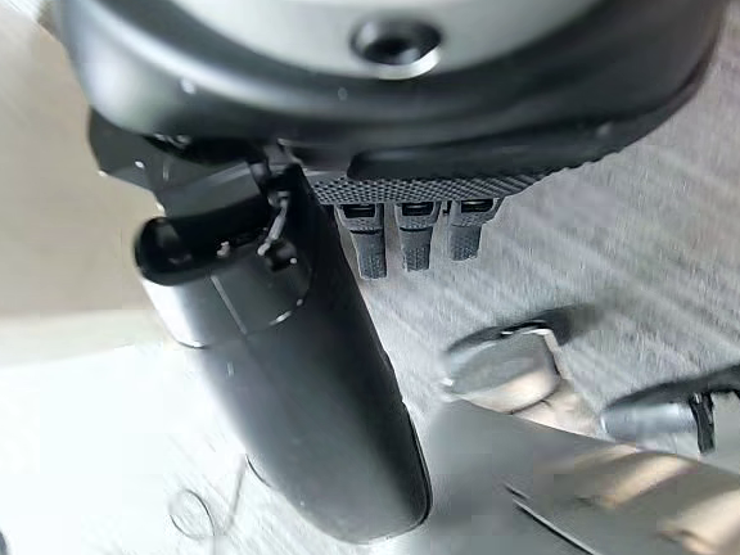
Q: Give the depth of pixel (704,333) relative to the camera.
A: 20.5 inches.
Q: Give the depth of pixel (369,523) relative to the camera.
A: 3.8 inches.
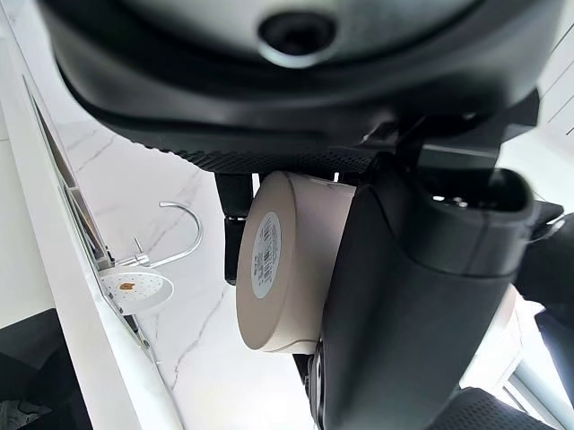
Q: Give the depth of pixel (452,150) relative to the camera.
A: 2.1 inches.
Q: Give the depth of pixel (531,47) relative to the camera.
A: 1.7 inches.
